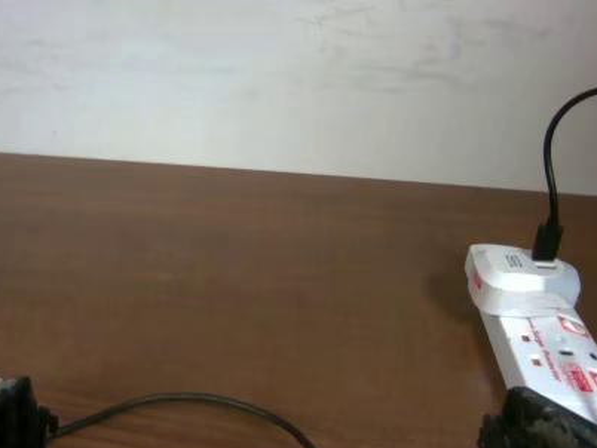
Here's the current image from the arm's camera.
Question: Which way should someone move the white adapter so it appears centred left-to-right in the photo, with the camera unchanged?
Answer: left

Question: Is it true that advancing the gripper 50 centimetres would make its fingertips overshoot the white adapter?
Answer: yep

